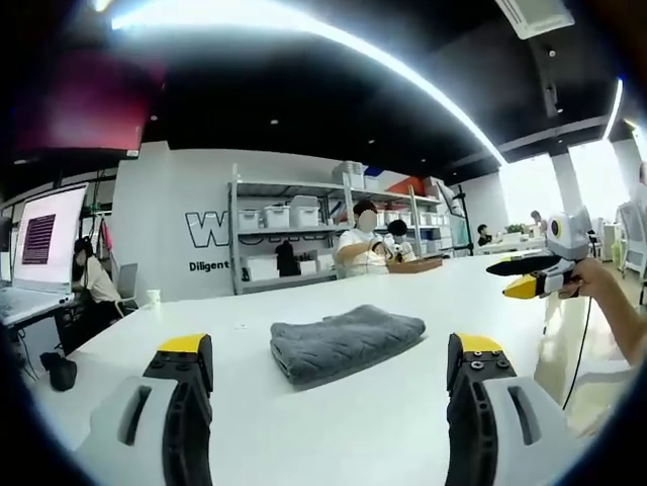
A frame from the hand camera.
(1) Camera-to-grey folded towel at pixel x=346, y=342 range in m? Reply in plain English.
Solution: The distance between the camera and the grey folded towel at pixel x=346, y=342 comes out to 0.3 meters.
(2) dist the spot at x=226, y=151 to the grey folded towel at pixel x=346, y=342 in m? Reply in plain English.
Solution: The distance of the spot at x=226, y=151 from the grey folded towel at pixel x=346, y=342 is about 3.2 meters.
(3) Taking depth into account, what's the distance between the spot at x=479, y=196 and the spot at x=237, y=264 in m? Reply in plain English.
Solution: Straight-line distance, the spot at x=479, y=196 to the spot at x=237, y=264: 6.1 meters.
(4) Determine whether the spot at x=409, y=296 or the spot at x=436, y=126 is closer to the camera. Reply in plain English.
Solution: Measured from the camera, the closer of the spot at x=409, y=296 and the spot at x=436, y=126 is the spot at x=409, y=296.
